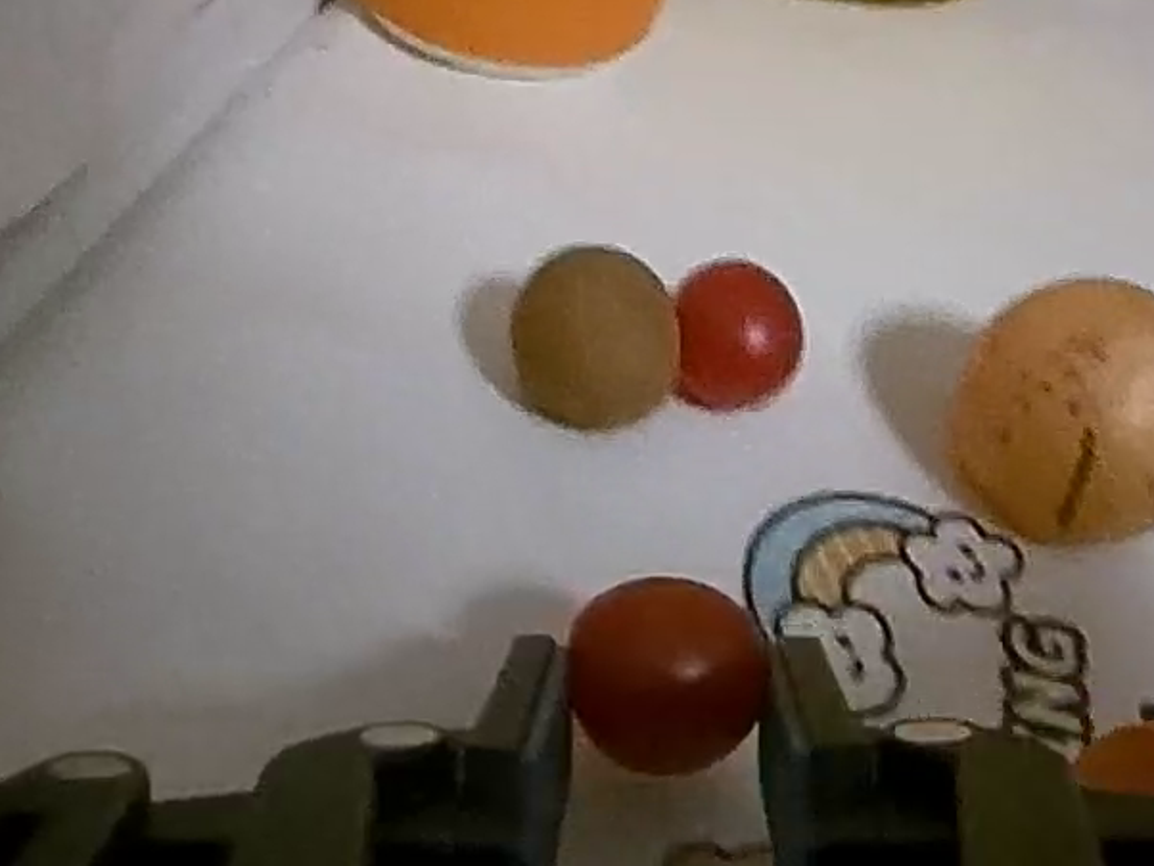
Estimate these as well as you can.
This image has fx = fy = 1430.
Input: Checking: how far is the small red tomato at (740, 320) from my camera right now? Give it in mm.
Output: approximately 232 millimeters
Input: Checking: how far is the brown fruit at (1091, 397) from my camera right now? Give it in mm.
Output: approximately 217 millimeters
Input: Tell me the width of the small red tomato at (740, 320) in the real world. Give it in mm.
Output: approximately 20 millimeters
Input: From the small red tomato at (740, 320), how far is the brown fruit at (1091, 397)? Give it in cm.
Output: approximately 5.8 centimeters
